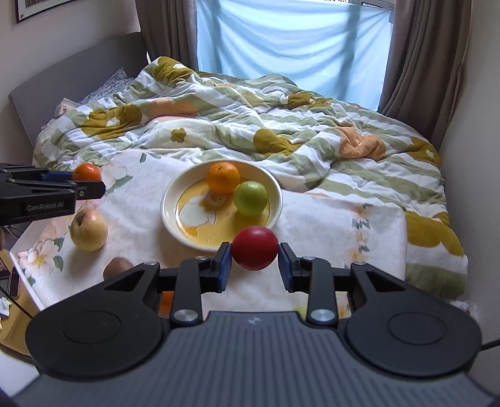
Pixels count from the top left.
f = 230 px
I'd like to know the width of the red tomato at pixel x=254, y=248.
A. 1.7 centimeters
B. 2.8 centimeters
B.
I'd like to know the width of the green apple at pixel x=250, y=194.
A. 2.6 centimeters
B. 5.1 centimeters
B.
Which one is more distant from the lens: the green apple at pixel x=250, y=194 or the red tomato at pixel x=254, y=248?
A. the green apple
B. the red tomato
A.
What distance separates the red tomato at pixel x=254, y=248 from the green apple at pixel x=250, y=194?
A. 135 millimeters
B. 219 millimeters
B.
